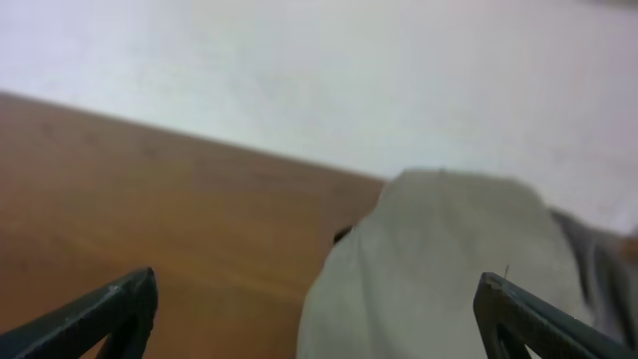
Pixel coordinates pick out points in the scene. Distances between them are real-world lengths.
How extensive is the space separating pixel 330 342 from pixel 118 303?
0.836 feet

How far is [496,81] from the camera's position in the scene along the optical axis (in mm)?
534

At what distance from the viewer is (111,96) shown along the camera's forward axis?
0.63 m

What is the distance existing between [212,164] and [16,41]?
0.46 meters

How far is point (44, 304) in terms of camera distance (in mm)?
273

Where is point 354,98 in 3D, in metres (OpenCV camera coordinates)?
(0.068, -0.142, 0.575)

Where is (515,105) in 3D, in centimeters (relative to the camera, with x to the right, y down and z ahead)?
(34.0, -12.4, 54.6)

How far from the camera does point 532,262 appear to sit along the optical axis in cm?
36.1

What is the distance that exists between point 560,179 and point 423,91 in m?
0.31

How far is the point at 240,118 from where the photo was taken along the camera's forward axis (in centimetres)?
61.6

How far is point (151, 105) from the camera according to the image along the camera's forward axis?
2.059ft

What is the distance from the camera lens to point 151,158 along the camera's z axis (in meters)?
0.53

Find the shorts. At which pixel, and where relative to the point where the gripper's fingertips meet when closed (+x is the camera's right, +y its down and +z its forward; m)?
(438,269), offset (0.131, 0.064, 0.252)

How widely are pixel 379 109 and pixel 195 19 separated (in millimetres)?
354

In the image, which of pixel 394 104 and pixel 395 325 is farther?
pixel 394 104

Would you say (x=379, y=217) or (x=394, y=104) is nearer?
(x=379, y=217)

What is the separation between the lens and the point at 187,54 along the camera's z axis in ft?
1.90

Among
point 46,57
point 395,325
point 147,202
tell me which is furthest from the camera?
point 46,57
